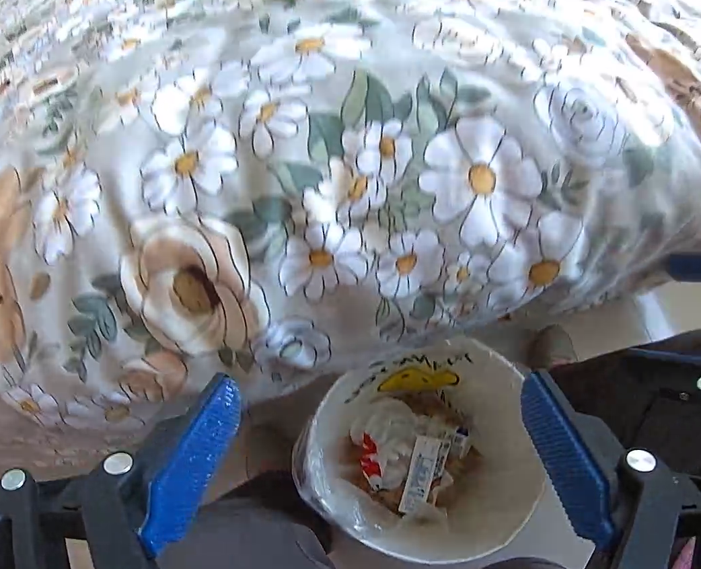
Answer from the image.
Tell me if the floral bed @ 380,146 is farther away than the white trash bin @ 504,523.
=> no
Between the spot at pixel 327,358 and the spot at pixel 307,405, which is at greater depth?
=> the spot at pixel 307,405
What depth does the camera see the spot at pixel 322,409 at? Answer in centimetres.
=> 40.8 cm
